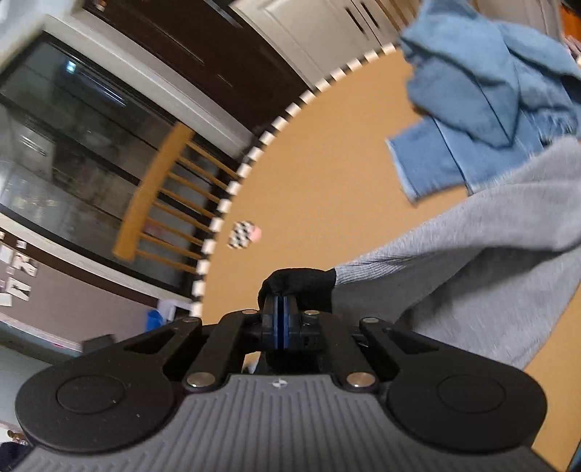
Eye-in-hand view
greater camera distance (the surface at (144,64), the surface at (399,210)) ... The surface at (144,64).
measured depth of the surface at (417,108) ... 34.9 cm.
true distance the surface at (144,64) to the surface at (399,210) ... 213.6 cm.
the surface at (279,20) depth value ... 94.6 cm.
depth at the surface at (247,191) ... 55.8 cm.
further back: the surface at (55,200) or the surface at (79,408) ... The surface at (55,200).
